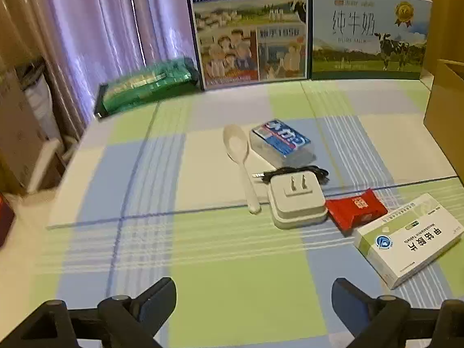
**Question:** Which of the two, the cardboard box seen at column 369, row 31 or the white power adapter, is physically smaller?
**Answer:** The white power adapter

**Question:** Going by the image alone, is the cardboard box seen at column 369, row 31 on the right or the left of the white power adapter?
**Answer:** Right

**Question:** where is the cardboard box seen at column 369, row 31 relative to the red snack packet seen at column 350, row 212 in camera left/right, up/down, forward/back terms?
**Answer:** Right by 12.2 cm, up by 36.0 cm and forward by 17.6 cm

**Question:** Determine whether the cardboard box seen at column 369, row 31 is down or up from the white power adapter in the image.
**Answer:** Up

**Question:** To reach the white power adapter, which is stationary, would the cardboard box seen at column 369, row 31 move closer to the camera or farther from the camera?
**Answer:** Closer

